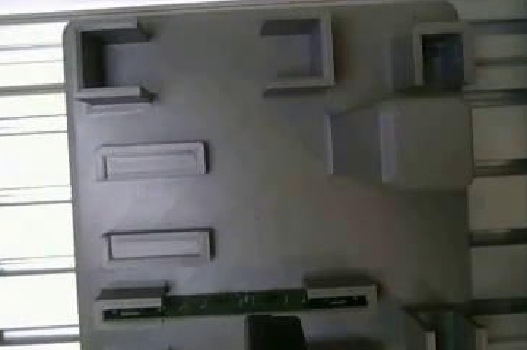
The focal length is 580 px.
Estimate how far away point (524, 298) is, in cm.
32.3
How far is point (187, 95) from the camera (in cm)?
31.4
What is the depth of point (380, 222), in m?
0.317
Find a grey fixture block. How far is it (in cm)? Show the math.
Position in the image: (161, 161)
Endpoints: (96, 164), (207, 159)
Size in the image = sqrt((207 - 96)^2 + (164 - 159)^2) = 111 px
Real size ≈ 5.9 cm
Depth = focal length * real size / size in the image = 580 * 5.9 / 111 = 30.8 cm
